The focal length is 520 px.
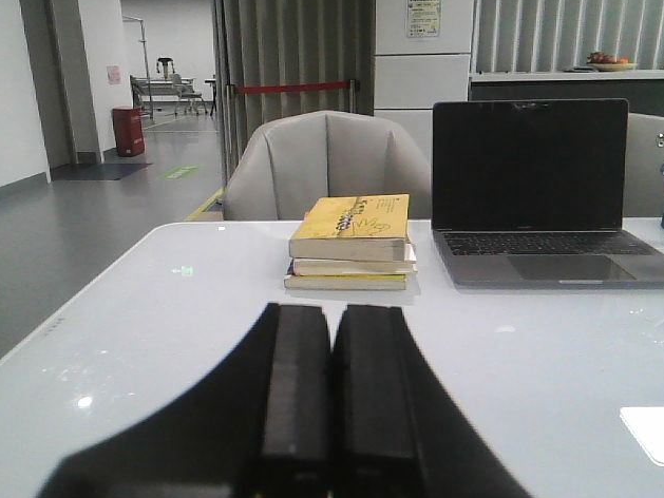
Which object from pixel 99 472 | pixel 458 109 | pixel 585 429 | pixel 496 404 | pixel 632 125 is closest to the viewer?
pixel 99 472

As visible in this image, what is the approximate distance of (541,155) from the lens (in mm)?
807

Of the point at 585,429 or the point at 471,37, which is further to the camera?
the point at 471,37

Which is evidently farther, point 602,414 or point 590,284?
point 590,284

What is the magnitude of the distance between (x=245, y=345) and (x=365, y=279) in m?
0.545

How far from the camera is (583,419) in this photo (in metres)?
0.416

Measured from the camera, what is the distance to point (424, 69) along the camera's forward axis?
10.028 ft

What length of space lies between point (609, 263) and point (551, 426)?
1.186 feet

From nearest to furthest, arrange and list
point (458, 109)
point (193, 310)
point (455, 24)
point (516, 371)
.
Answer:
point (516, 371), point (193, 310), point (458, 109), point (455, 24)

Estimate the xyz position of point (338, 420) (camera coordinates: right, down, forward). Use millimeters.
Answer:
(1, 26, 80)

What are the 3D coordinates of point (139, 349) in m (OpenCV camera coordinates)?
(-0.193, 0.101, 0.529)

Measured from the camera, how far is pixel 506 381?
46.4 centimetres

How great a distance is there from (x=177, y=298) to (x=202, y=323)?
0.260 feet

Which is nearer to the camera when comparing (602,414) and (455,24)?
(602,414)

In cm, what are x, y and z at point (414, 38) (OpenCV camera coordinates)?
(48.5, -124.2, 300.9)

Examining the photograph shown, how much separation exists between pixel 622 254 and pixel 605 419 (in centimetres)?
37.4

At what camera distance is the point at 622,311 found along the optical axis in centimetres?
58.1

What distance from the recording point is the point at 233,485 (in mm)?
63

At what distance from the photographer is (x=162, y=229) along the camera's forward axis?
888 mm

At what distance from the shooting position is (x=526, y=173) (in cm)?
81.3

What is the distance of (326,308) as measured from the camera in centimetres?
60.2

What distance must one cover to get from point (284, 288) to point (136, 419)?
0.264m

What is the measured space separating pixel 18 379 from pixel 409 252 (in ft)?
1.442
